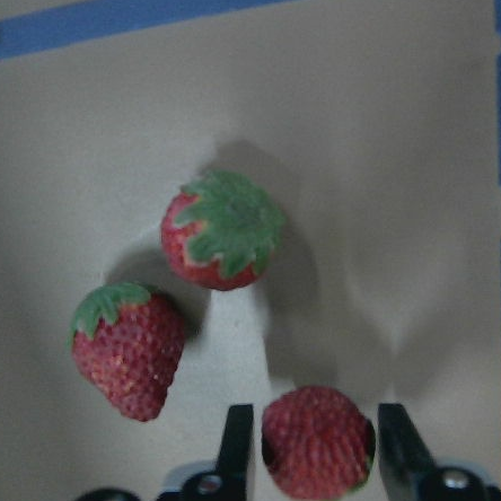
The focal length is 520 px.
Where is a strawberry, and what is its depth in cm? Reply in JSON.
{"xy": [128, 327], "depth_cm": 14.1}
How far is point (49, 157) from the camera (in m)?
0.157
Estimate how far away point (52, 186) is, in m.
0.159
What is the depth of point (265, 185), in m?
0.151
